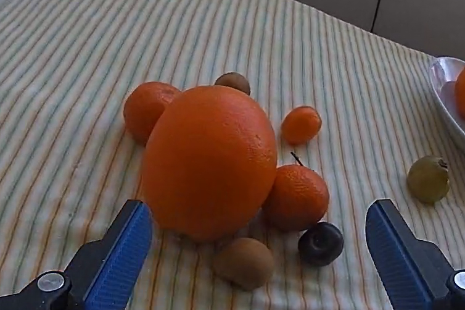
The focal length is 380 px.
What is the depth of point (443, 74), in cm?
36.0
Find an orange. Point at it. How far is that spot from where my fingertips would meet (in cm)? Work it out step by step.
Where the fingertips would meet: pixel (258, 205), depth ≈ 13.1 cm
Orange: pixel (209, 157), depth ≈ 15.6 cm
Ahead = object depth - fingertip depth = 15.6 - 13.1 = 2.5 cm
Right of the fingertips ≈ -2.0 cm
Down from the fingertips ≈ -1.4 cm
Straight-line distance = √(ahead² + right² + down²) = √(2.5² + (-2.0)² + (-1.4)²) = 3.5 cm
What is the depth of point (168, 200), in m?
0.157
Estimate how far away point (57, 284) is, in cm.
7.1
